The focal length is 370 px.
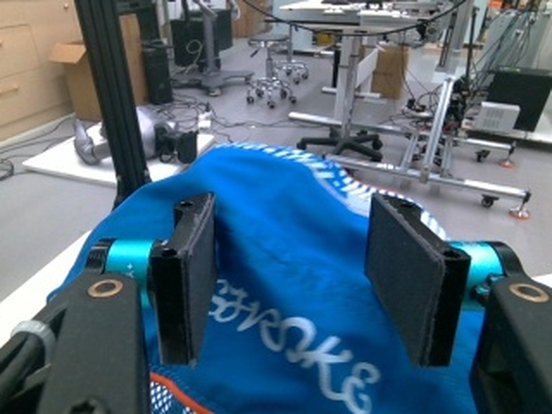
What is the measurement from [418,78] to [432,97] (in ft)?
1.32

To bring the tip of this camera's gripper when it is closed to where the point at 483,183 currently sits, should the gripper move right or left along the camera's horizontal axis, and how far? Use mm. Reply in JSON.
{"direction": "right", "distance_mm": 930}

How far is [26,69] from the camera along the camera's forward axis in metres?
2.30

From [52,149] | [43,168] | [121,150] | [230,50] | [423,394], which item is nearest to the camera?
[423,394]

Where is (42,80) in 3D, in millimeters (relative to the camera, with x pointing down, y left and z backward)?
(-853, 1570, -2404)

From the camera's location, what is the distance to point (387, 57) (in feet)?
9.59

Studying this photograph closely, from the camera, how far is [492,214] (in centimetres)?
168.0

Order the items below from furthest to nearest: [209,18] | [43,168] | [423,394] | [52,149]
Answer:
[209,18]
[52,149]
[43,168]
[423,394]

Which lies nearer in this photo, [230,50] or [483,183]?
[483,183]

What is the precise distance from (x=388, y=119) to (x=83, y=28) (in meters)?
2.09

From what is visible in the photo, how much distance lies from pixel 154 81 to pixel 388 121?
177.2 cm

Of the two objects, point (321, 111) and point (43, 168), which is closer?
point (43, 168)

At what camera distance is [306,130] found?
2492mm

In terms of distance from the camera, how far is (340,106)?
7.984 feet

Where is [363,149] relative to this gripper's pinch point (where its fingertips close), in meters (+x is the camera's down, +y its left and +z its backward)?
(-0.324, -0.472, -1.970)

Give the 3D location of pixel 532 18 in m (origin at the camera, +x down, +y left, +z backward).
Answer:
(-1.088, -1.470, -2.214)

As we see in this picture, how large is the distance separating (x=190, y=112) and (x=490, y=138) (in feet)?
6.52

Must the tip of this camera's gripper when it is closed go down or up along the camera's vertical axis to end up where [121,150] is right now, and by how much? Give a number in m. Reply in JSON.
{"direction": "up", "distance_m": 0.186}

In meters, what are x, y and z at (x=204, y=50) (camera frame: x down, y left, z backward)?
(-1.385, 0.636, -3.267)

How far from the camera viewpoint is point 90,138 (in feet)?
6.71

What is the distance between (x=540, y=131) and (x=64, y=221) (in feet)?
8.72

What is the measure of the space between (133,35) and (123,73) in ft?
6.15

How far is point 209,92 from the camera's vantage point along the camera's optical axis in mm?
3169

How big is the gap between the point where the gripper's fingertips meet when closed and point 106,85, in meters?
1.12

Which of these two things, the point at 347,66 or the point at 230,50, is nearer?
the point at 347,66

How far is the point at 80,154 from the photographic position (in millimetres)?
1965

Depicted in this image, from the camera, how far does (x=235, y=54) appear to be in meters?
3.97
